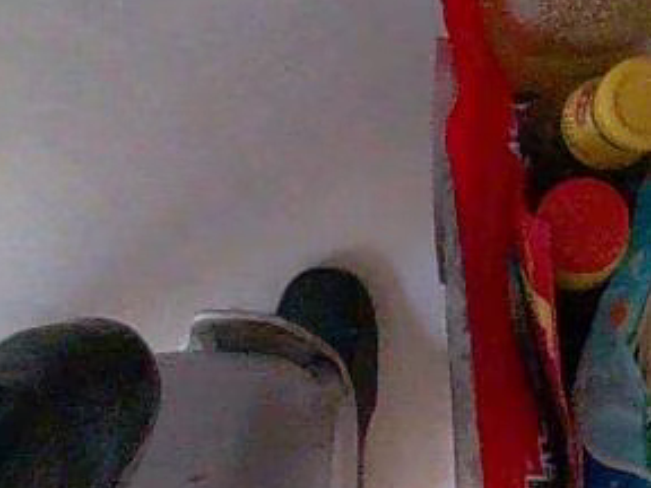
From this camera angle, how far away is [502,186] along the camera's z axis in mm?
327

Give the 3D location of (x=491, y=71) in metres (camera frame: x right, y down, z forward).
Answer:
(0.062, -0.064, 0.337)

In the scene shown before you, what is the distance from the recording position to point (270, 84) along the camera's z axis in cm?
64.1

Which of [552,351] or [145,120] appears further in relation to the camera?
[145,120]

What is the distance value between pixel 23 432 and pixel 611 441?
0.261m

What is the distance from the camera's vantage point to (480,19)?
0.340 meters

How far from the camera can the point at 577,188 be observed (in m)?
0.329

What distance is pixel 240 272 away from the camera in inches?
25.31

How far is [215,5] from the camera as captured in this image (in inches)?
25.30

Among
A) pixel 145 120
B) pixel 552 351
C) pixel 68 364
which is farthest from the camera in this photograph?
pixel 145 120

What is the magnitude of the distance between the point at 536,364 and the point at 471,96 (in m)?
0.099

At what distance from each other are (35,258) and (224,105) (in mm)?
173

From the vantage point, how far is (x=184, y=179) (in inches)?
25.40

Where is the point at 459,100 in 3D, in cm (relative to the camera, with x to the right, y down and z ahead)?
(4.9, -5.1, 32.8)

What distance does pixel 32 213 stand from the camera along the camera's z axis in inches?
25.68

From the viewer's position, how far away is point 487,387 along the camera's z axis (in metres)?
0.307

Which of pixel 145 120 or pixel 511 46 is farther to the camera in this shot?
pixel 145 120

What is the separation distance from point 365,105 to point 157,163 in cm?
15.2

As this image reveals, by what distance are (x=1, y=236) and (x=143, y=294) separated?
110mm

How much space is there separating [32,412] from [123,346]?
25mm

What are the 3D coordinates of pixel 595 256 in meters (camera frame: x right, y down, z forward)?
(0.098, 0.005, 0.327)

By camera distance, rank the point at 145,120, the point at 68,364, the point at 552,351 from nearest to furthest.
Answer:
the point at 68,364, the point at 552,351, the point at 145,120
